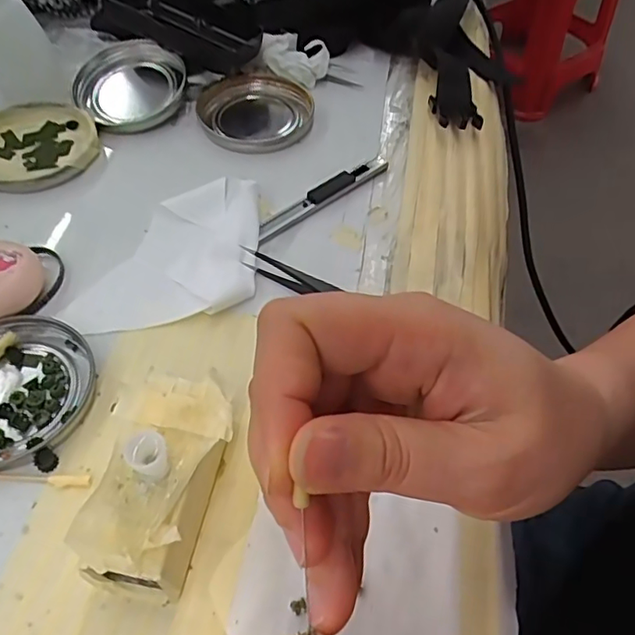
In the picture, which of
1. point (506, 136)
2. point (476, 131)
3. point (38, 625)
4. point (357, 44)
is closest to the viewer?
point (38, 625)

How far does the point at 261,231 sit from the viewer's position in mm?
326

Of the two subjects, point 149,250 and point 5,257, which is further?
point 149,250

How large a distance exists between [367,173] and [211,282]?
0.416ft

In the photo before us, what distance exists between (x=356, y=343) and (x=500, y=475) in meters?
0.051

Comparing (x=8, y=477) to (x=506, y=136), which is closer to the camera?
(x=8, y=477)

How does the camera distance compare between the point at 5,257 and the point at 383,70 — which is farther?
the point at 383,70

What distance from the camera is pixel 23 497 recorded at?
23.4cm

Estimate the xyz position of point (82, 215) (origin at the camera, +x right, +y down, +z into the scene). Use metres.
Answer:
(-0.140, -0.060, 0.339)

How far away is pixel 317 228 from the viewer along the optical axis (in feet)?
1.072

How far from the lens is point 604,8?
1878 millimetres

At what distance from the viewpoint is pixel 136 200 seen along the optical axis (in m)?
0.350

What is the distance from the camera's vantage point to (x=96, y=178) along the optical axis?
1.184 feet

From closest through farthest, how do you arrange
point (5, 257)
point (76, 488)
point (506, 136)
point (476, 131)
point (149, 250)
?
point (76, 488)
point (5, 257)
point (149, 250)
point (476, 131)
point (506, 136)

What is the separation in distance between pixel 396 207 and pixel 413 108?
0.328ft

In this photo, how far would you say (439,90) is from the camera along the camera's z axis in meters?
0.378

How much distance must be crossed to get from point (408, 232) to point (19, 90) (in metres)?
0.288

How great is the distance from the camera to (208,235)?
0.323 metres

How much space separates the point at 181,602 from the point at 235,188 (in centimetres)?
23.3

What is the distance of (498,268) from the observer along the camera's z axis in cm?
32.2

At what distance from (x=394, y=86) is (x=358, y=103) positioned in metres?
0.035

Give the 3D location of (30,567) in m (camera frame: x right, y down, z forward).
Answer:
(-0.114, 0.099, 0.218)

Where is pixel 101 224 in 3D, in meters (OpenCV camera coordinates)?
(-0.127, -0.055, 0.337)
